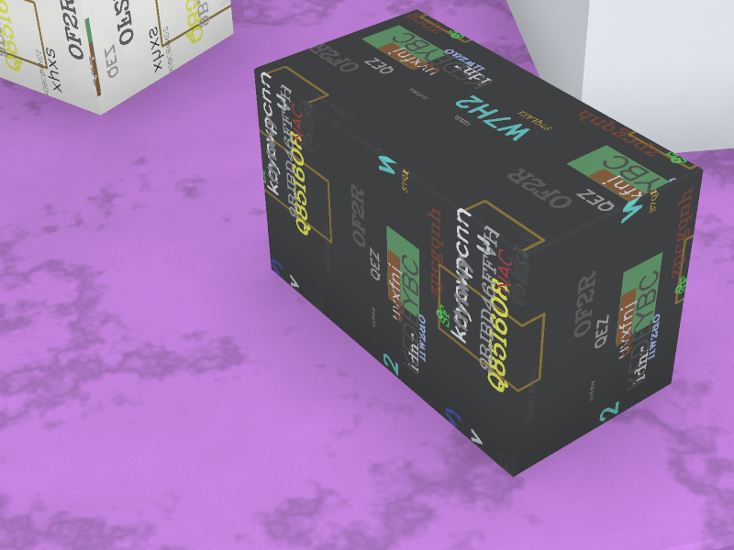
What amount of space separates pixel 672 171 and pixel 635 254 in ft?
0.08

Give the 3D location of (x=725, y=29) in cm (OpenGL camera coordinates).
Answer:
(12.9, 8.8, -48.2)

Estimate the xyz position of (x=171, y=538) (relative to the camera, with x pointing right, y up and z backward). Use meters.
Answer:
(-0.053, -0.072, -0.364)

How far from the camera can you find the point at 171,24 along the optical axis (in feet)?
1.84

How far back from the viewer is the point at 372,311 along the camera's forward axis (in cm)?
40.9

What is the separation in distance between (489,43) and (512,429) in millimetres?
262

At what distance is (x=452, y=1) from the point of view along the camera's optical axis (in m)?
0.62

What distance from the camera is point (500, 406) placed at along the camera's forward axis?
1.208ft

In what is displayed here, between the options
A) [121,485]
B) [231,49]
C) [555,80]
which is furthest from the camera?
[231,49]

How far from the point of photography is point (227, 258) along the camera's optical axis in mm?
465

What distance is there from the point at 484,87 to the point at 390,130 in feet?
0.12

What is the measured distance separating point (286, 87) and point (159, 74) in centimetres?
18.0

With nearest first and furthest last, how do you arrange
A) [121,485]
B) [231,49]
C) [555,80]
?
[121,485] → [555,80] → [231,49]

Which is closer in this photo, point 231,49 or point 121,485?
point 121,485

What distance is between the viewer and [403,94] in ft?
1.30

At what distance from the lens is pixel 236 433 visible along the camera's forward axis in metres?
0.40

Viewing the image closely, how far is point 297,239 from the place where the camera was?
1.419 feet

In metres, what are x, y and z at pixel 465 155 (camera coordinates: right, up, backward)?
(0.027, 0.033, -0.368)

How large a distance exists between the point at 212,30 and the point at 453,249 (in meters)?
0.27

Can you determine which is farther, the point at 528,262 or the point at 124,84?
the point at 124,84

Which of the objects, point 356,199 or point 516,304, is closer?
point 516,304

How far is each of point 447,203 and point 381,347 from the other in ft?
0.25

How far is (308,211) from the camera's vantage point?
41.8cm
